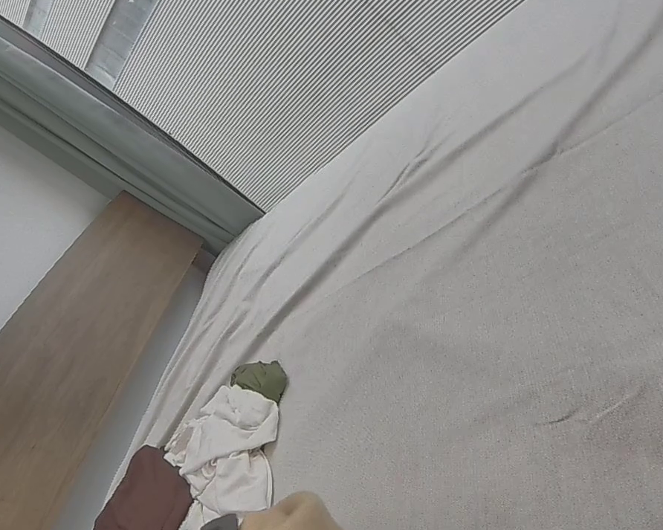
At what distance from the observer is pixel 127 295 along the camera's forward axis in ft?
3.741

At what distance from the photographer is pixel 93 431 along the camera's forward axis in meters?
0.838

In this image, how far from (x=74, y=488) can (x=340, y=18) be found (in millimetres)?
1512

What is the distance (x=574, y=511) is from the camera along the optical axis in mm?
209

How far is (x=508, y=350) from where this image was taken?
33.8cm

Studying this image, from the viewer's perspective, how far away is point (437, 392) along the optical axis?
0.364 meters

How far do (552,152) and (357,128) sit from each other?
879mm

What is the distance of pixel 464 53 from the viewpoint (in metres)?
0.930

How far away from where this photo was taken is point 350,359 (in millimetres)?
496

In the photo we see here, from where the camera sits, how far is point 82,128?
114.2 cm

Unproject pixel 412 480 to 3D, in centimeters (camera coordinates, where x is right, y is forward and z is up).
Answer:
(7.9, 31.4, -18.7)

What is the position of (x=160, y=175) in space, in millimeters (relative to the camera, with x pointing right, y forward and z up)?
(-590, 1272, 334)

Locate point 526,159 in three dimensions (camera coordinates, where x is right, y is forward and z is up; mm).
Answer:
(254, 487, 138)

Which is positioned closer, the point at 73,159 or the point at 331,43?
the point at 331,43

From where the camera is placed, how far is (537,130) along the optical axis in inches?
19.95

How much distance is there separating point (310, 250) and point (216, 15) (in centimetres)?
84.3

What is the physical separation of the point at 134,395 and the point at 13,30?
1.467m

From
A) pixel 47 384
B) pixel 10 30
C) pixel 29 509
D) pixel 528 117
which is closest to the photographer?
pixel 528 117

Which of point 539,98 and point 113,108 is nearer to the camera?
point 539,98

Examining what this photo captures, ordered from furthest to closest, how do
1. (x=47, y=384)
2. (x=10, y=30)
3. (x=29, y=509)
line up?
(x=10, y=30), (x=47, y=384), (x=29, y=509)

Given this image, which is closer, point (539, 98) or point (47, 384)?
point (539, 98)

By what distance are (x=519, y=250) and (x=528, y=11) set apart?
0.725 metres

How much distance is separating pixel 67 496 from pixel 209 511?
62.0cm
